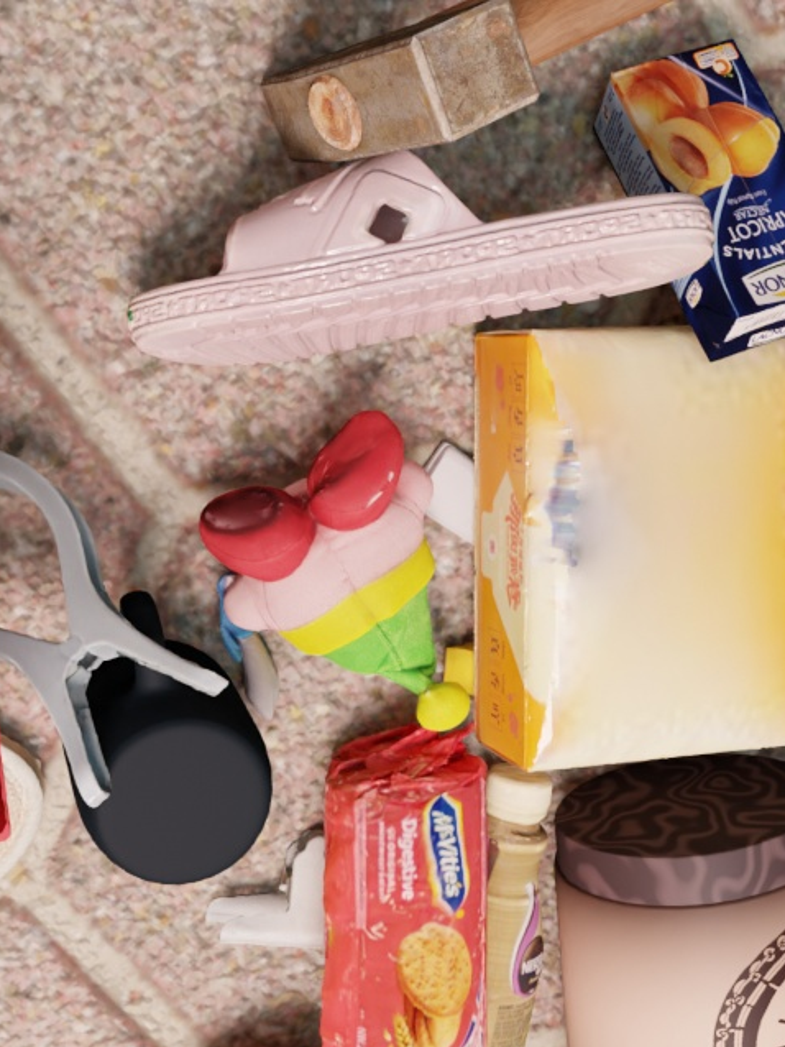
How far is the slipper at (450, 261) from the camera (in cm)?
60.8
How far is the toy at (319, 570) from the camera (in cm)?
67.0
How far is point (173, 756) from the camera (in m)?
0.615
